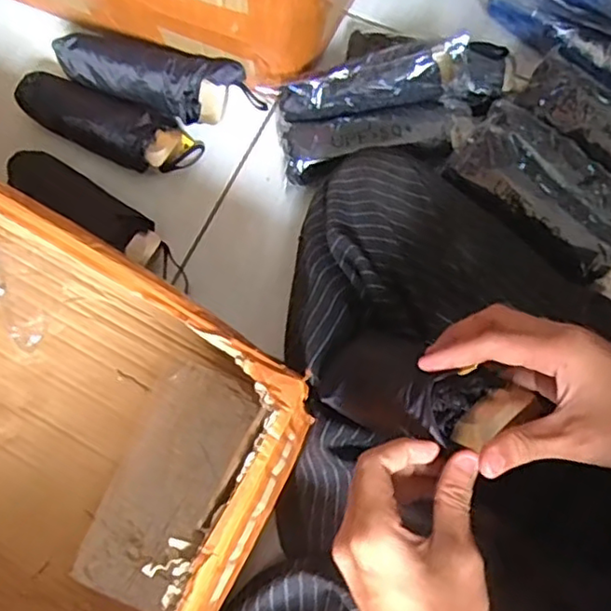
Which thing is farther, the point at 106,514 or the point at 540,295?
the point at 106,514

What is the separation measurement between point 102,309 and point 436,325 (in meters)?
0.320

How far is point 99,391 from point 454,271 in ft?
1.107

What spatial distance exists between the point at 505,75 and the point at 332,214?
27.6 cm

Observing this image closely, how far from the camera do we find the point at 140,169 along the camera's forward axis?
0.634 m

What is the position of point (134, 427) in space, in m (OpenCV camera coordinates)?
(-0.155, 0.111, 0.569)

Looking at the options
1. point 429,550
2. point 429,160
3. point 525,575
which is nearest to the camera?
point 429,550

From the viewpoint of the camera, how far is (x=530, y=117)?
58.3 cm

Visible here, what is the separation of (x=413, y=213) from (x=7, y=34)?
51.9 cm

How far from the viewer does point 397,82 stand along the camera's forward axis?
59.1cm

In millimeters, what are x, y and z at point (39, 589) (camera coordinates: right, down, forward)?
(-225, 240, 530)

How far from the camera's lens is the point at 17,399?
577 millimetres

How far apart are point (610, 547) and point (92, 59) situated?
2.014 feet

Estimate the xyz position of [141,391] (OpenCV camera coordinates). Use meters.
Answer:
(-0.151, 0.079, 0.577)

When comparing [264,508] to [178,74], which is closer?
[264,508]

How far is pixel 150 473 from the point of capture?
1.826 feet

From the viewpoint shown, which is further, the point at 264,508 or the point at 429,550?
the point at 264,508

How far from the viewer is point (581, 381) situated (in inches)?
12.53

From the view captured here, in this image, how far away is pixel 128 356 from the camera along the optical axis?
587 mm

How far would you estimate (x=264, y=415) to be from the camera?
1.294ft

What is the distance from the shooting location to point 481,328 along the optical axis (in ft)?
1.214

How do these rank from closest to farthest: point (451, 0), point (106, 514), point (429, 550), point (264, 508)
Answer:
1. point (429, 550)
2. point (264, 508)
3. point (106, 514)
4. point (451, 0)
